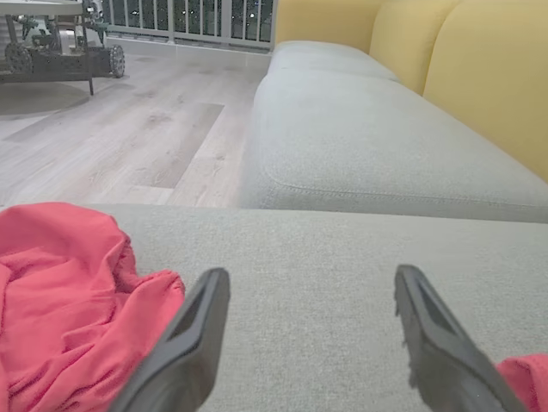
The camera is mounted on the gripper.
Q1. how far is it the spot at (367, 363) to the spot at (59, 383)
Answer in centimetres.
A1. Approximately 17.6 centimetres

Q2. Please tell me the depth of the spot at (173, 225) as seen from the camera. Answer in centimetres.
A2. Approximately 43.5 centimetres

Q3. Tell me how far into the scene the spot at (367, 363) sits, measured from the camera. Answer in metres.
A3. Approximately 0.262 metres

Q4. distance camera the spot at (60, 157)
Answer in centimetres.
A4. Approximately 160.4 centimetres

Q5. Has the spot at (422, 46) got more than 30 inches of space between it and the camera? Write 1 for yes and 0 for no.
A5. 1

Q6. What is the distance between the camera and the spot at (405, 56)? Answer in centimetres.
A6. Approximately 191.6 centimetres

